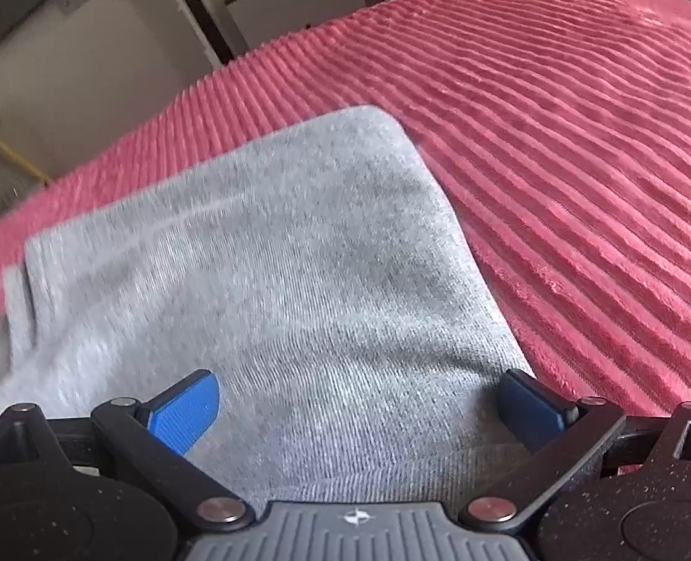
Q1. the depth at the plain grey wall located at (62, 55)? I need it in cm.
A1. About 142.5 cm.

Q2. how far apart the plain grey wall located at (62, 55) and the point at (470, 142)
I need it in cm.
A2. About 187.8 cm.

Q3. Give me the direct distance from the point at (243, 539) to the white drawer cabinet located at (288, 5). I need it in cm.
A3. About 140.4 cm.

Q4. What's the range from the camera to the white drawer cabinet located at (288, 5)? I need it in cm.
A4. About 116.8 cm.

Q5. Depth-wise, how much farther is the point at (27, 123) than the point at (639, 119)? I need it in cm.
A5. About 135.3 cm.

